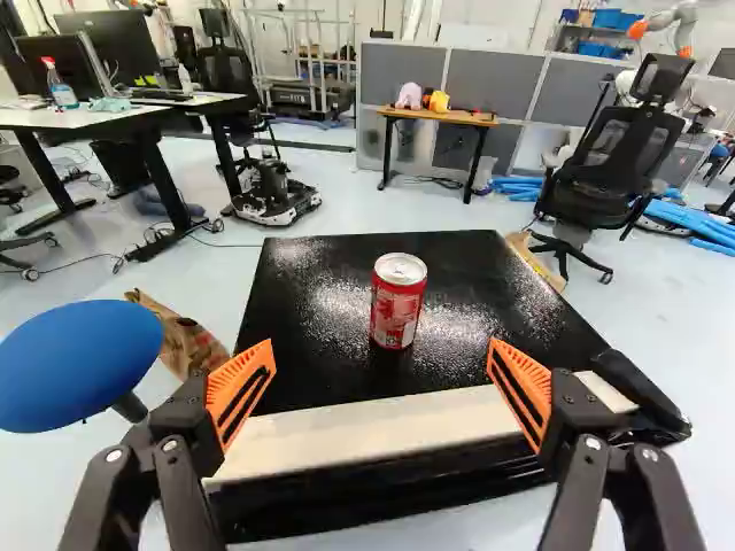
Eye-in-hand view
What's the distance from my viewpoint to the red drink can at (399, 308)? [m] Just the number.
0.29
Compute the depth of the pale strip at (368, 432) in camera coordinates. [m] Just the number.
0.26
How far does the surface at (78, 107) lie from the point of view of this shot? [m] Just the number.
1.44
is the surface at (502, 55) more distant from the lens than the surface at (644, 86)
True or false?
true
